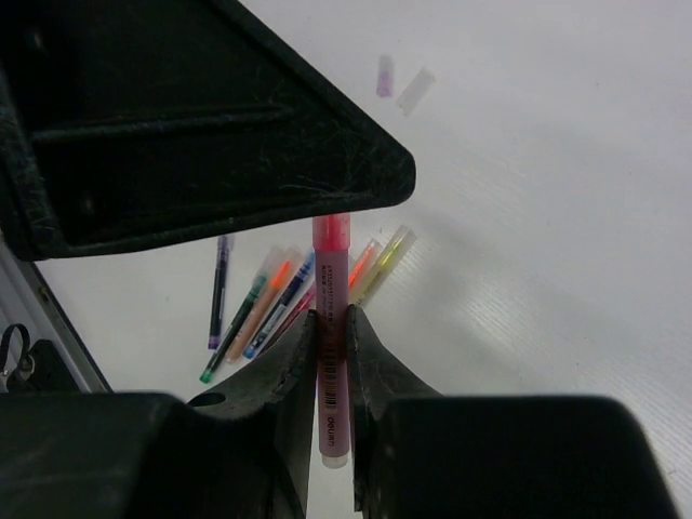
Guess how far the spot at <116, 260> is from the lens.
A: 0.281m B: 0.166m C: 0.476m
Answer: C
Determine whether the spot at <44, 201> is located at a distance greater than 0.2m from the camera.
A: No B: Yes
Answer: A
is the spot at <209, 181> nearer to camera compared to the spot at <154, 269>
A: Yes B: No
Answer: A
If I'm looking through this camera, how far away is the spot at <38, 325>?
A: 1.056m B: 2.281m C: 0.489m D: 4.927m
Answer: C
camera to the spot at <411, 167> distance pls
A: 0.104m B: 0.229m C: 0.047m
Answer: A
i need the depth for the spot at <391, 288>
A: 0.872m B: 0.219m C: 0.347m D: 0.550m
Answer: C
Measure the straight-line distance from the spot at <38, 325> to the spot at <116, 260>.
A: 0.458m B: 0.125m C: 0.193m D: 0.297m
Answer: B
